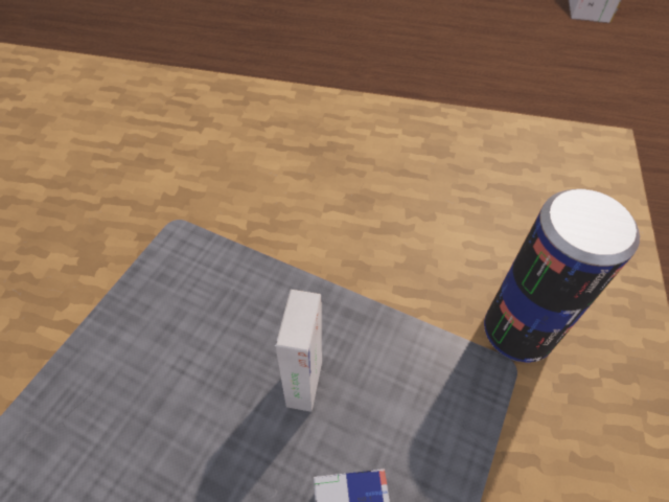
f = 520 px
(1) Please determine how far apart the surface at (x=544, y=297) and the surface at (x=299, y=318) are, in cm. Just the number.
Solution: 14.6
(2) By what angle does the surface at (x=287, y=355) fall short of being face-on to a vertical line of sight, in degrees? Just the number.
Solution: 90
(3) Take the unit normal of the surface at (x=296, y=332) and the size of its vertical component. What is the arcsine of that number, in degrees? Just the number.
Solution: 90
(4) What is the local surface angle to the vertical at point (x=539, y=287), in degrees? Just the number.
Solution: 0
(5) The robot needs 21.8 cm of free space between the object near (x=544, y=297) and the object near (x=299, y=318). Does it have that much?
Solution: no
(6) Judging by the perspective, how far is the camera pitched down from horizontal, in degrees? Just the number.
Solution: 55
